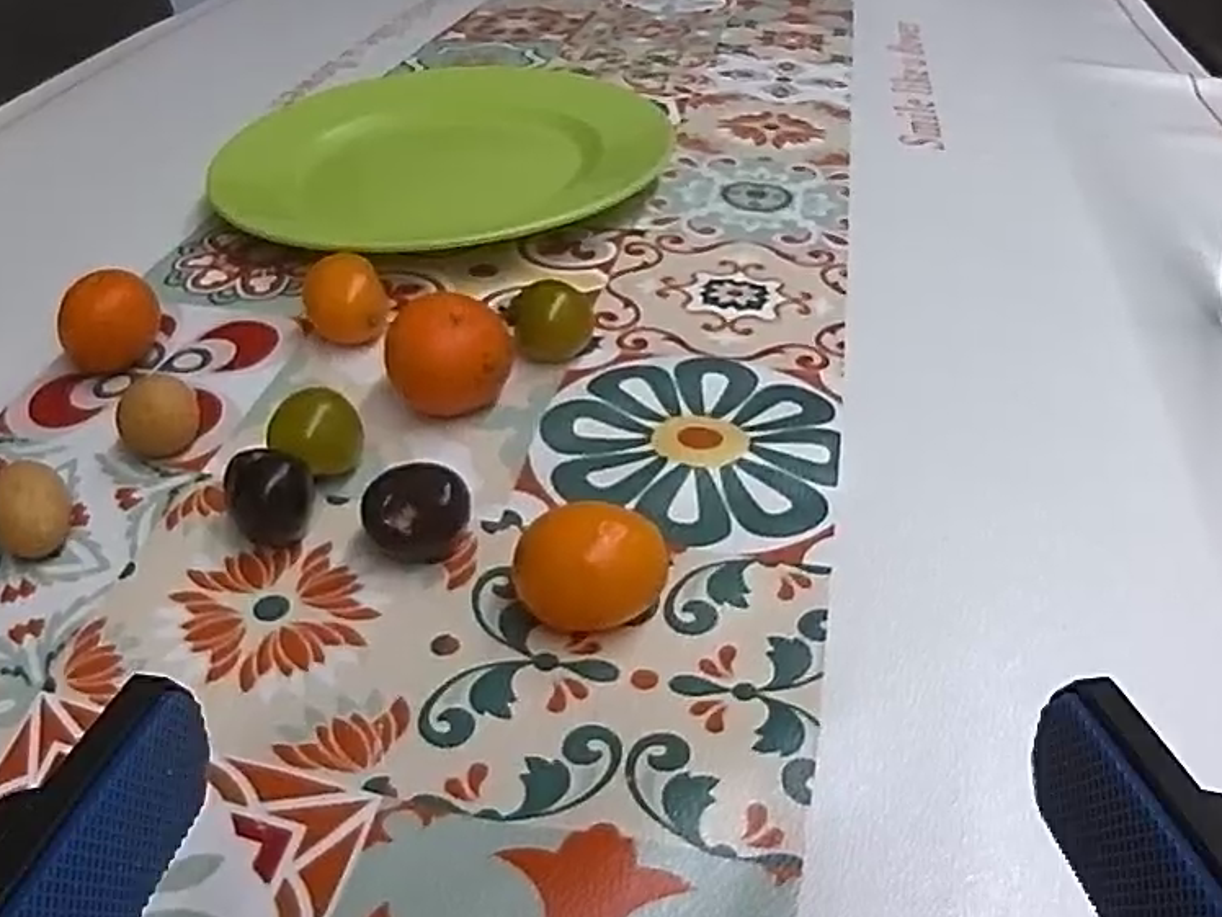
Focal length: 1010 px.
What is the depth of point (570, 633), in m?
0.242
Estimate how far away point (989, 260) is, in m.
0.399
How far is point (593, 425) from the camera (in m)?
0.309
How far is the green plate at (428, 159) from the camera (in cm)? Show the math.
Physical size ≈ 21.4 cm
Edge pixels: (206, 180), (671, 138)
Size in the image = sqrt((671 - 206)^2 + (180 - 138)^2) = 467 px
Depth = focal length * physical size / size in the image = 1010 * 21.4 / 467 = 46.3 cm
